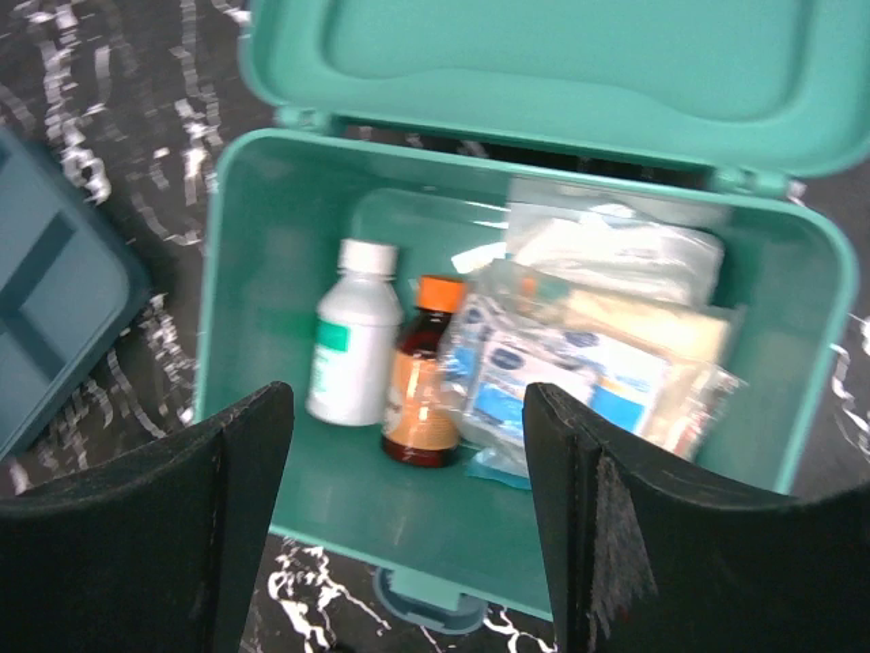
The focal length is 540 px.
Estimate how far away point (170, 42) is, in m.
0.332
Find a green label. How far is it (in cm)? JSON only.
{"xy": [333, 336], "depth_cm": 28.2}
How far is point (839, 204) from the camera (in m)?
0.258
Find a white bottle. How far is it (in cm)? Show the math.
Position in the image: (358, 313)
Edge pixels: (338, 424), (373, 242)
Size in pixels = sqrt((373 - 338)**2 + (424 - 242)**2) = 185 px
True size ~ 9.9 cm
Depth = focal length * true size / size in pixels = 540 * 9.9 / 185 = 28.9 cm
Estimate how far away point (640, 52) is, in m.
0.202
